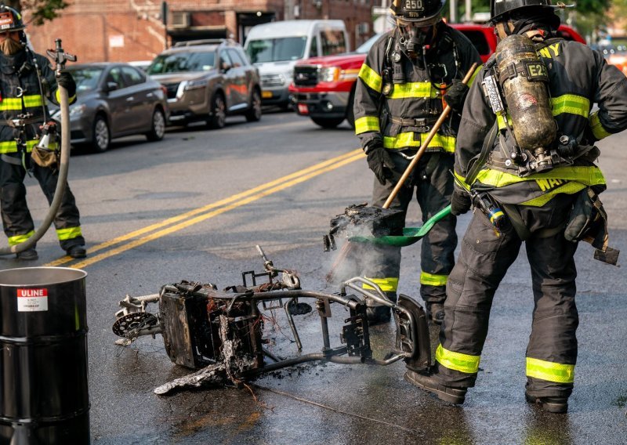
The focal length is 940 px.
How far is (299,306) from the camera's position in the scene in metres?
5.05

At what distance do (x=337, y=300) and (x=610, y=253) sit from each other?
1325 millimetres

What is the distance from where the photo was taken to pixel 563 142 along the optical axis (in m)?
4.27

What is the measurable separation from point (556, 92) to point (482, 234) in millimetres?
746

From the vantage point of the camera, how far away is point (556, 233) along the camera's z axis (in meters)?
4.45

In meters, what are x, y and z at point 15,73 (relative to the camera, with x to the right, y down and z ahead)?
(-2.56, -1.28, 8.05)

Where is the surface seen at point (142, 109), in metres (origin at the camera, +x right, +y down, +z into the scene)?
(-3.21, -2.12, 17.62)

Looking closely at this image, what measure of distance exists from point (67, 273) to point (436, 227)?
275cm

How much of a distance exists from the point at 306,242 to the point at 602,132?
444 centimetres

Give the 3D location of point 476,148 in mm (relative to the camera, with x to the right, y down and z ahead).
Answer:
(794, -360, 4566)

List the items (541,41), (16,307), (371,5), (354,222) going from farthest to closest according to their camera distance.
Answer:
(371,5)
(354,222)
(541,41)
(16,307)

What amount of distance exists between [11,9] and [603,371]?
5.60 metres

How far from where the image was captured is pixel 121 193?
1165 cm

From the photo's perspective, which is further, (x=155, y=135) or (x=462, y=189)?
(x=155, y=135)

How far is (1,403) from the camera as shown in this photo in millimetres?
3699

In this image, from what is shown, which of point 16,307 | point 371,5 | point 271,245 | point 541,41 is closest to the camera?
point 16,307

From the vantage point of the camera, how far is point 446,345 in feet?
15.1

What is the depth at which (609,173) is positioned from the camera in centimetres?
1302

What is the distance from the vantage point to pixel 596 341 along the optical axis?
18.5ft

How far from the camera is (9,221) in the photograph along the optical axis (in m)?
8.32

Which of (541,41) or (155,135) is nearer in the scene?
(541,41)

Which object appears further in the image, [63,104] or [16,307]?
[63,104]

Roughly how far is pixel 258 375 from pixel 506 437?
51.4 inches
